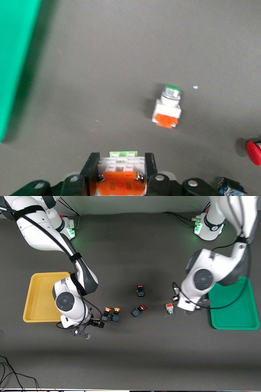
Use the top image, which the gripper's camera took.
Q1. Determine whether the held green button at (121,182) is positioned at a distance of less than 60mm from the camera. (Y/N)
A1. N

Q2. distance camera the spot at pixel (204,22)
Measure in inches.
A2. roughly 10.8in

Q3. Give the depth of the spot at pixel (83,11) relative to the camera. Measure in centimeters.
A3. roughly 28.8cm

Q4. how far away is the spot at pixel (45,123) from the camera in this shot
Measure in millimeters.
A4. roughly 351mm

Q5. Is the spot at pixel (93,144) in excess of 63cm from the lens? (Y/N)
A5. N

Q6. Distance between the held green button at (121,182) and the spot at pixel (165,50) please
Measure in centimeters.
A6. roughly 21.3cm

